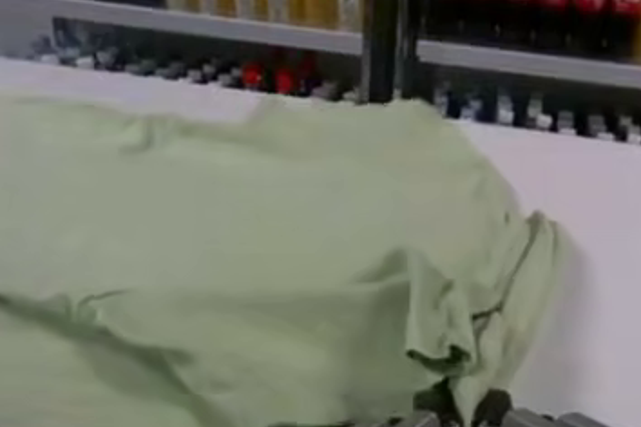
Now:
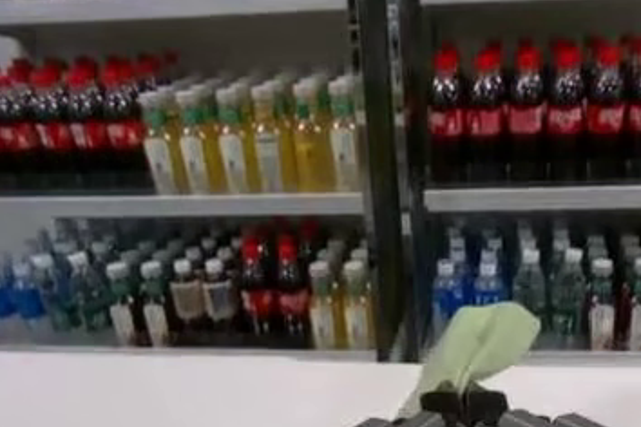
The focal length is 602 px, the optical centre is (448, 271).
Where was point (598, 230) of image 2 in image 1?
[569, 106]
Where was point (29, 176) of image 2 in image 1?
out of view
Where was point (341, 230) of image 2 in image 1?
[336, 75]
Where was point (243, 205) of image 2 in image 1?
[247, 30]
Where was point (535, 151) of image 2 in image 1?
[523, 16]
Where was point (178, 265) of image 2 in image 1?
[181, 80]
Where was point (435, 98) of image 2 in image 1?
out of view
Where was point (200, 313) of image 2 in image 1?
hidden
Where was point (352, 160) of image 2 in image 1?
[355, 0]
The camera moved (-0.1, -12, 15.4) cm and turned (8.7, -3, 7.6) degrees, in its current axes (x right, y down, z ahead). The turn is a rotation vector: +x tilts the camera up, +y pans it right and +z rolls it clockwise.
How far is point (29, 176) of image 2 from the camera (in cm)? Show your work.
In image 1: out of view, so can't triangulate
Depth ≈ 116.8 cm
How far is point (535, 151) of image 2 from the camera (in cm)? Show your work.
In image 1: (523, 16)
Lens distortion: small
With the camera's turn undone = (523, 16) rotated by (-8.7, 3, -7.6) degrees = (523, 107)
Disparity in y = 107 − 151 = -44 px
Pixels from centre = 107 − 271 = -164 px
Depth = (focal length × move down − pixels from centre × move ahead) / disparity = (602 × (-12) − (-164) × 15.4) / (-44) = (-7224 − (-2525.6)) / (-44) = -4698.4 / (-44) = 106.8 cm
